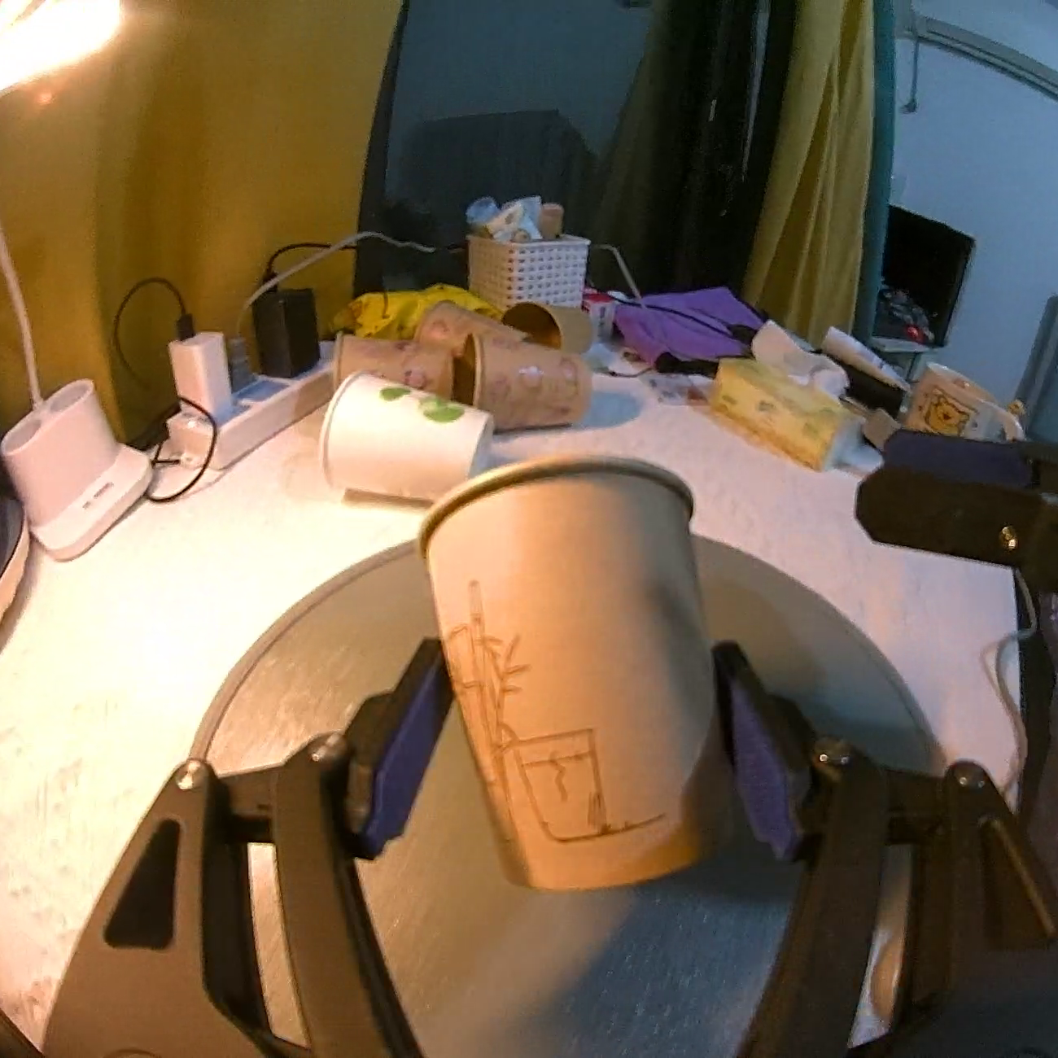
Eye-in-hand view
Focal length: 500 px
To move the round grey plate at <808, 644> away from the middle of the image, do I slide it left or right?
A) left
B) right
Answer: B) right
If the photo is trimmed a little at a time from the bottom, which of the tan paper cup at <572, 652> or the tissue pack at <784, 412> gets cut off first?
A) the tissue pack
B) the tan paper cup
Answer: B) the tan paper cup
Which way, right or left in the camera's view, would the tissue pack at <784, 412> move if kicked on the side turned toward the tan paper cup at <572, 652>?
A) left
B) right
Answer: B) right
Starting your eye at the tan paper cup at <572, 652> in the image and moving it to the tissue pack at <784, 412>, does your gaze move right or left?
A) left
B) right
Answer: B) right
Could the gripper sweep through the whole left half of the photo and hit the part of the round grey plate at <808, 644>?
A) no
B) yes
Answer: A) no
